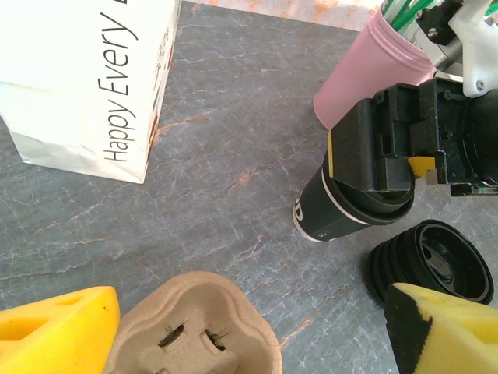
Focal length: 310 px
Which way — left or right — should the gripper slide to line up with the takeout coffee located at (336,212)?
right

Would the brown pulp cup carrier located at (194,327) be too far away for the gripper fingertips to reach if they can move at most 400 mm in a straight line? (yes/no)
no

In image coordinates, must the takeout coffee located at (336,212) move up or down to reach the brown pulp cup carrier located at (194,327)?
down

